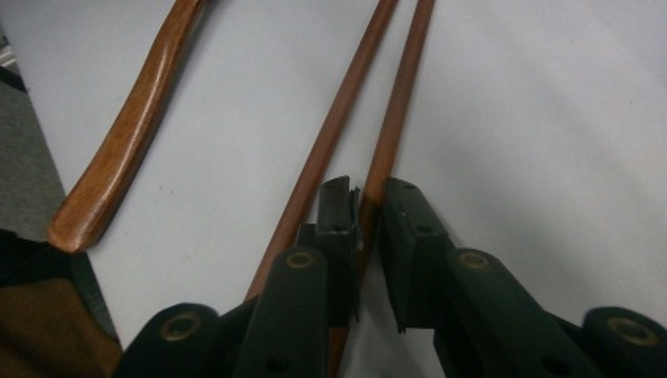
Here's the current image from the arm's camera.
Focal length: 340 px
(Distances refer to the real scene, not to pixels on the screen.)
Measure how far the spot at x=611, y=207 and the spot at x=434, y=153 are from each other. 6 centimeters
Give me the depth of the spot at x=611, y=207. 11 centimeters
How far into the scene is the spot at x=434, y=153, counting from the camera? 11 centimeters
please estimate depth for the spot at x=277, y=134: 12 centimeters
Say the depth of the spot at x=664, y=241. 10 centimeters
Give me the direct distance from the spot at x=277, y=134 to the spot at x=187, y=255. 5 centimeters
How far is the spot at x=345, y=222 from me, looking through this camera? 8 centimeters
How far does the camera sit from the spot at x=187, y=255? 12 centimeters
